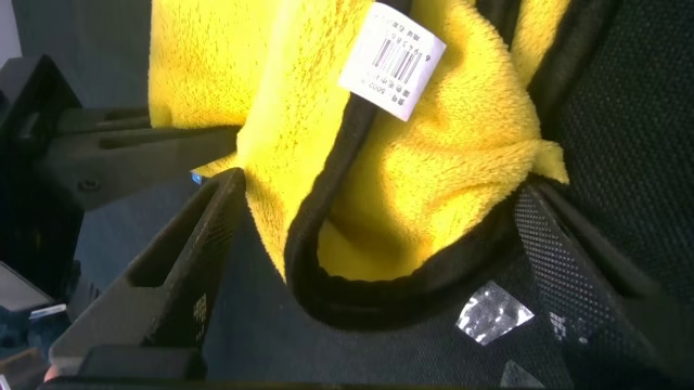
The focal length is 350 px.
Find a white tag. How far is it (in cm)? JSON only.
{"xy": [396, 53], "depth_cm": 9.4}
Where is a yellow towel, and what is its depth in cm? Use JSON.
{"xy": [249, 55], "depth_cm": 12.9}
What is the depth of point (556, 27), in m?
0.10
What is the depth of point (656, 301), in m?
0.07
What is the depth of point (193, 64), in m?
0.14
